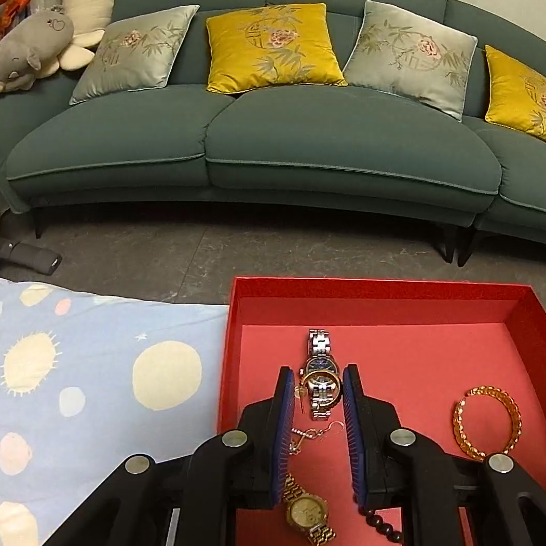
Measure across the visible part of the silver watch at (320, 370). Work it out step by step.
Real size ≈ 5.9 cm
Opposite edges: (320, 329), (320, 420)
Size in pixels = 420 − 329 = 91 px
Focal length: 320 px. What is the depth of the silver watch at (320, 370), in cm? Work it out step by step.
Depth = focal length × real size ÷ size in pixels = 320 × 5.9 ÷ 91 = 20.7 cm
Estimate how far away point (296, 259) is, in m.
0.878
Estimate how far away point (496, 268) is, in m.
0.960
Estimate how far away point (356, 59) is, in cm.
83.6
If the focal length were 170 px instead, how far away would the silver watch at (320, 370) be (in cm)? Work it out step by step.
Depth = focal length × real size ÷ size in pixels = 170 × 5.9 ÷ 91 = 11.0 cm
